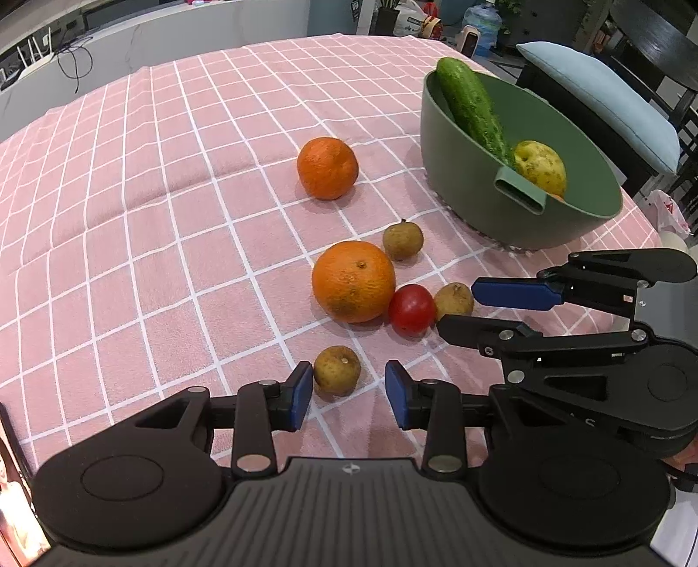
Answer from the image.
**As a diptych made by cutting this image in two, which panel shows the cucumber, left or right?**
Right

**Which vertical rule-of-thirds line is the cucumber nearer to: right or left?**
Right

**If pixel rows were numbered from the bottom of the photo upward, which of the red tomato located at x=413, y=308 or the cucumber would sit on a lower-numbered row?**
The red tomato

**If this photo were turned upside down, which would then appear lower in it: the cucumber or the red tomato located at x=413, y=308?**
The cucumber

